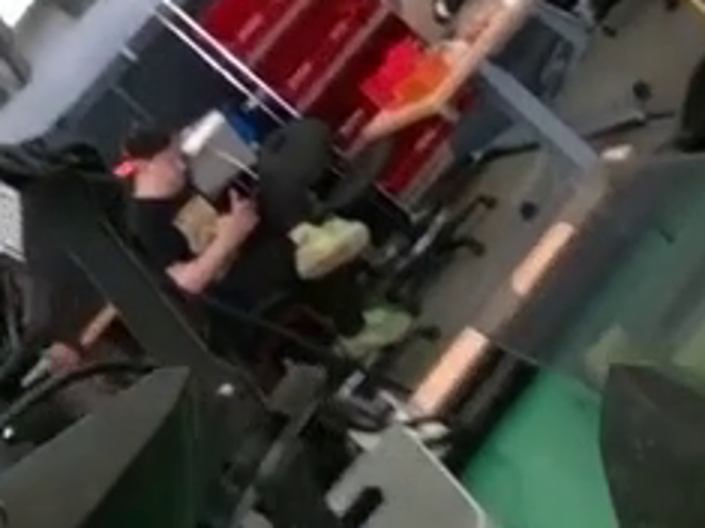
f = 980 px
Q1. what's the real distance pixel <475, 445> to pixel <643, 19>
A) 21 ft
B) 10 ft
A1. B) 10 ft

Q2. what's the real distance pixel <412, 85> to pixel <31, 112>
A) 7 ft
B) 16 ft
A2. A) 7 ft

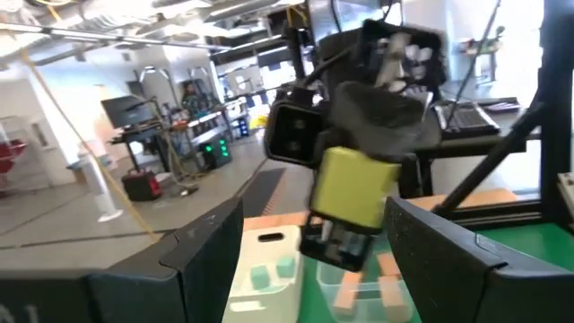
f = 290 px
Q3. what's the real distance pixel <430, 293> to pixel <113, 256>
A) 11 ft
B) 17 ft
A3. A) 11 ft

Q4. what's the real distance pixel <525, 161> to pixel <357, 205>
A) 3 ft
B) 5 ft
A4. A) 3 ft

